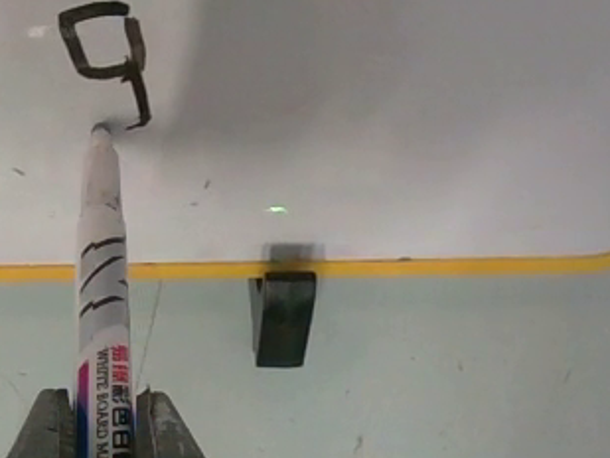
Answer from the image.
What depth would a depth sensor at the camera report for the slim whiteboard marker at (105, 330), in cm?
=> 12.7 centimeters
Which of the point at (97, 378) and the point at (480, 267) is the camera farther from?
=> the point at (480, 267)
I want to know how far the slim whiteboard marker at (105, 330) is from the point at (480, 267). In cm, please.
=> 12.0 centimeters
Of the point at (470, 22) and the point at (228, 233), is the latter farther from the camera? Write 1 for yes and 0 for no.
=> 1
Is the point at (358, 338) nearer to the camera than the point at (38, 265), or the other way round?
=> the point at (38, 265)
